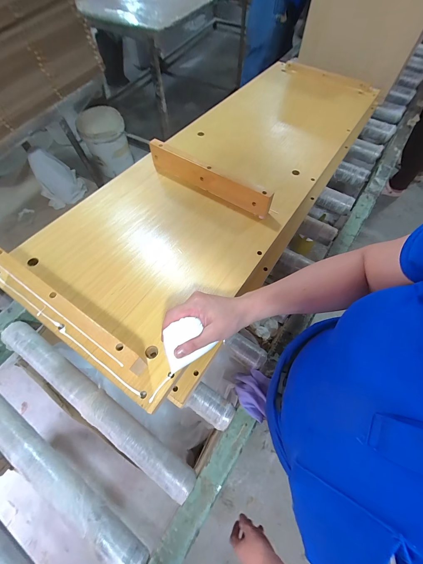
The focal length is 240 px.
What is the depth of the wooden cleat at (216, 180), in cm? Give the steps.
Edges: (150, 153), (269, 209)
True size ≈ 28.7 cm
Size in pixels = √((269 − 150)² + (209 − 153)²) = 132 px
Distance = focal length × true size ÷ size in pixels = 240 × 28.7 ÷ 132 = 52.2 cm
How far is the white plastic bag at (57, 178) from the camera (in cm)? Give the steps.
Edges: (34, 148), (75, 204)
True size ≈ 39.4 cm
Size in pixels = √((75 − 34)² + (204 − 148)²) = 69 px
Distance = focal length × true size ÷ size in pixels = 240 × 39.4 ÷ 69 = 137.0 cm
